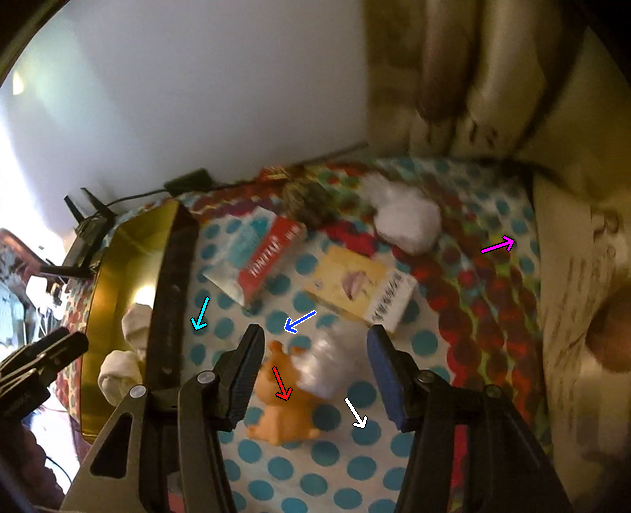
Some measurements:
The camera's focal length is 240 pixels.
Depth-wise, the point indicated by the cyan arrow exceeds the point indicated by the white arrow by 0.073 m.
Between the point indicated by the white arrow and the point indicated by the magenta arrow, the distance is 0.247 m.
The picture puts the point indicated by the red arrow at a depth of 0.148 m.
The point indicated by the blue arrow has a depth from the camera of 0.218 m.
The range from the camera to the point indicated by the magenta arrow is 0.207 m.
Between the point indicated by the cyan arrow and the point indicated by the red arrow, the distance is 0.142 m.
